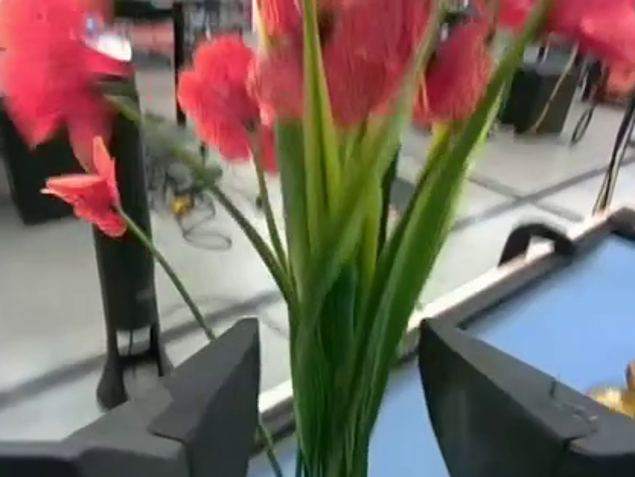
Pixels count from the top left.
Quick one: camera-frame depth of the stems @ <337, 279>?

About 10.8 centimetres.

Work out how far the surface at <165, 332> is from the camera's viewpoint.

About 170.2 centimetres.

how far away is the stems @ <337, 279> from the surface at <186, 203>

About 260.9 centimetres.

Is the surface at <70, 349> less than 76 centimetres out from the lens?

Nope.

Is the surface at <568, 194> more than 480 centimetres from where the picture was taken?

Nope.

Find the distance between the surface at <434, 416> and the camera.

About 9.5 centimetres.

